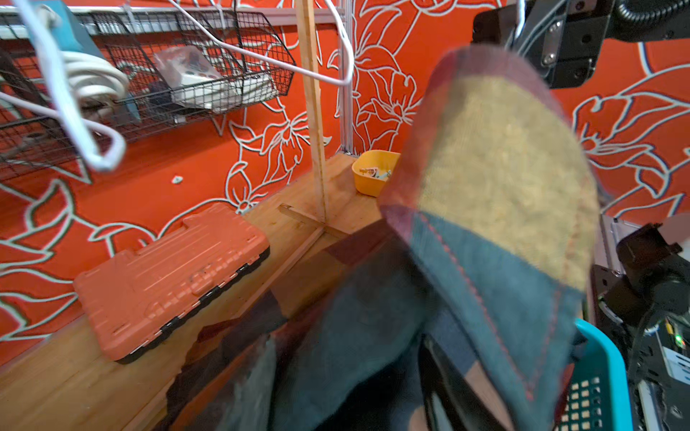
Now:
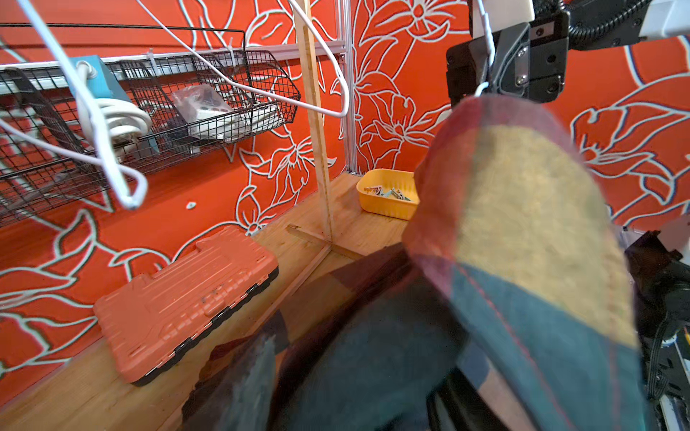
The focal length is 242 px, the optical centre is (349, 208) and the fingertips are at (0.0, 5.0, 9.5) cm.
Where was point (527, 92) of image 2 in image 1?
[552, 75]
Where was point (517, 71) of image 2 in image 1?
[545, 48]
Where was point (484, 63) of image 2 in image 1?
[510, 34]
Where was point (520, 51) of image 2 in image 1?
[553, 25]
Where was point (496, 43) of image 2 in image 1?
[528, 13]
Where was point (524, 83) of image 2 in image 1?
[550, 63]
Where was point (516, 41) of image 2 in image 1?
[550, 13]
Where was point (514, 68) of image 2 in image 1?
[542, 44]
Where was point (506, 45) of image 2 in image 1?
[538, 16]
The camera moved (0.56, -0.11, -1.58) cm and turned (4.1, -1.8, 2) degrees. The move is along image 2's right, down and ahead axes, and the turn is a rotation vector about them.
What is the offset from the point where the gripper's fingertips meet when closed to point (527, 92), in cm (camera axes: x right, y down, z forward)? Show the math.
Match in image 1: (552, 75)
Lens distortion: small, but non-square pixels can throw off triangulation
Depth ≈ 22.5 cm
Right of the camera ≈ 16.6 cm
Down from the camera ≈ -10.1 cm
From the fingertips = (right, down, depth) − fingertips = (16.6, -10.1, 22.5) − (0.0, 5.0, 9.5) = (16.6, -15.1, 13.0) cm
Between the fingers? no
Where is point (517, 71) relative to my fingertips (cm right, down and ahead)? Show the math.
Match in image 1: (545, 48)
Lens distortion: small, but non-square pixels can throw off triangulation
Depth ≈ 21.8 cm
Right of the camera ≈ 15.2 cm
Down from the camera ≈ -11.6 cm
From the fingertips = (right, down, depth) − fingertips = (15.2, -11.6, 21.8) − (0.0, 5.0, 9.5) = (15.2, -16.6, 12.3) cm
Between the fingers? no
